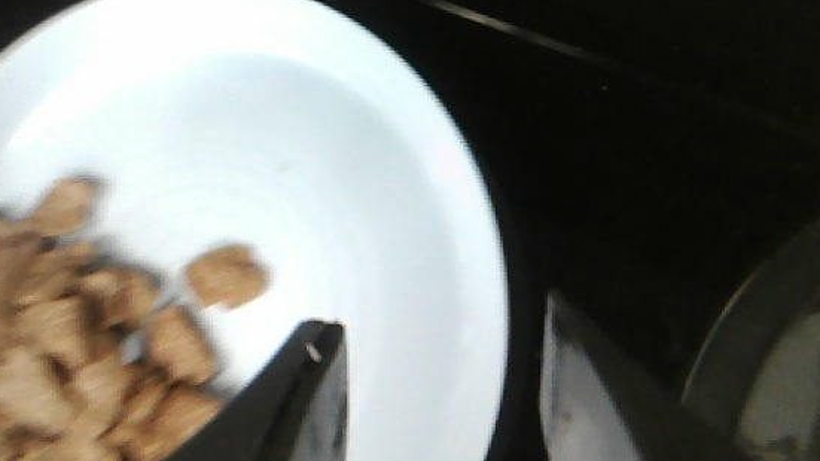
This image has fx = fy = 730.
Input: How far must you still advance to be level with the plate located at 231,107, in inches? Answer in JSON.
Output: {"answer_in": 4.5}
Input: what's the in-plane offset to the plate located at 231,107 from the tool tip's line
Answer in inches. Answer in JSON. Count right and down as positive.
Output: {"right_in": -2.5, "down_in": -0.4}
